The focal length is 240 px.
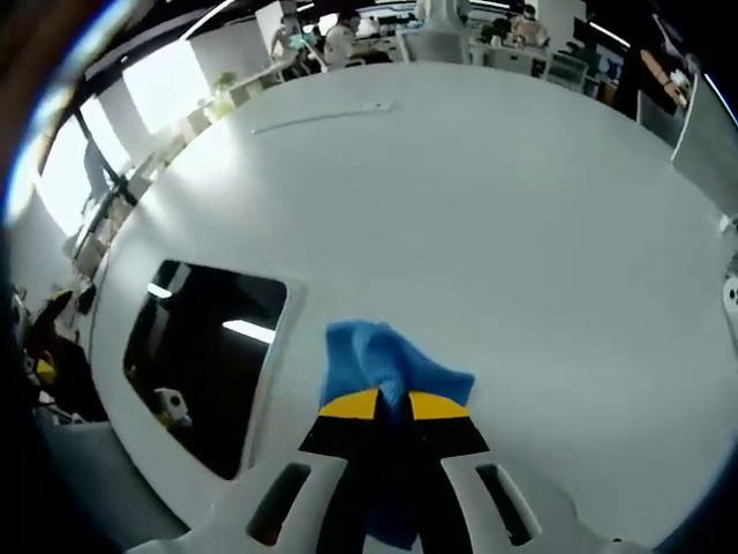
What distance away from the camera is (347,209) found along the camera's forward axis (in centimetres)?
20.5

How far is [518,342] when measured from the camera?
5.12 inches

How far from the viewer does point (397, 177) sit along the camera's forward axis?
22.0 cm

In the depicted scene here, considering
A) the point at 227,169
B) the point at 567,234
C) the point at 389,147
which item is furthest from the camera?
the point at 227,169

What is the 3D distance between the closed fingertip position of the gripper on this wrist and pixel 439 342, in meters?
0.03

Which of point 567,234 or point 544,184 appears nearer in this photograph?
point 567,234

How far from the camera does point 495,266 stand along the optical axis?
0.16 metres

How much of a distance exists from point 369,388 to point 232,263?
0.563 ft

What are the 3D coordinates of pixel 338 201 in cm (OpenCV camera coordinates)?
(-4.1, -7.5, 21.3)

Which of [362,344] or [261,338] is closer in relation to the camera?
[362,344]

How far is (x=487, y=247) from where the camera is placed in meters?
0.17

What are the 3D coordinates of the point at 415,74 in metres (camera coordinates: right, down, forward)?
(0.088, -0.558, 0.469)

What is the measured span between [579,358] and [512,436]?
0.07 metres

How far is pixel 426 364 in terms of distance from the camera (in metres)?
0.11

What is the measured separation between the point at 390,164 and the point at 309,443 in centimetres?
24.6

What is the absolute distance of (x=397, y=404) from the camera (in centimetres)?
10.0

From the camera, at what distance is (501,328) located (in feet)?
0.45

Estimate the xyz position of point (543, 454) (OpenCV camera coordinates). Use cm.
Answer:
(9.4, 10.0, 9.2)

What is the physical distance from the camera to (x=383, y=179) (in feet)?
0.72

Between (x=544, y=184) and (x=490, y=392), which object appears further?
(x=544, y=184)

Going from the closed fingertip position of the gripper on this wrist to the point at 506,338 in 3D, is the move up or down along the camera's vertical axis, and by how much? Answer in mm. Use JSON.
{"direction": "up", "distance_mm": 21}

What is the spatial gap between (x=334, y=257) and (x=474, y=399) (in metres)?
0.14

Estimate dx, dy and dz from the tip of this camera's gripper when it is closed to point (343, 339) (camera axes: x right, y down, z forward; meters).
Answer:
(-0.033, -0.024, 0.004)

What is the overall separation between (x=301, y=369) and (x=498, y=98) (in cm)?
54.0

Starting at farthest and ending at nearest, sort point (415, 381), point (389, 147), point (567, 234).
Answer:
point (389, 147)
point (567, 234)
point (415, 381)

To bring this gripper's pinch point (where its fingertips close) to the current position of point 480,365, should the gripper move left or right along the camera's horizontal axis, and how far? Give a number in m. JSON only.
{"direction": "right", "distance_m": 0.045}

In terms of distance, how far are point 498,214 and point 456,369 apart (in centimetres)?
13.2
